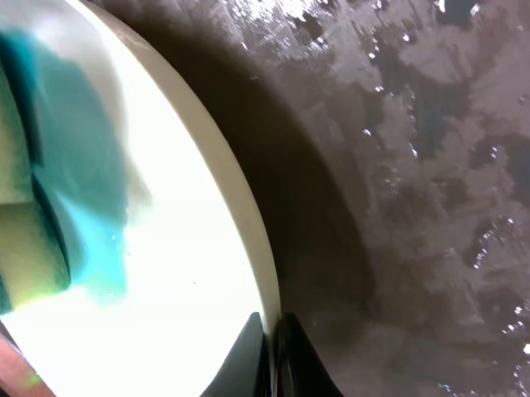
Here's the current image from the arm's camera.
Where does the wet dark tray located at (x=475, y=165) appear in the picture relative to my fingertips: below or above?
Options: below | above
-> above
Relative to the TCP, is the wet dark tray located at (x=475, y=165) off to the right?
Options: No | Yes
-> Yes
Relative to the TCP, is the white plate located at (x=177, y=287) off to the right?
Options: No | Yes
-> No
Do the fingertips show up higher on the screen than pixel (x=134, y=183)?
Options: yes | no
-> no
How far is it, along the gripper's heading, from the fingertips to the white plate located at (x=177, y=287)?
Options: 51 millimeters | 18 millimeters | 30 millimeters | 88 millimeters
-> 30 millimeters
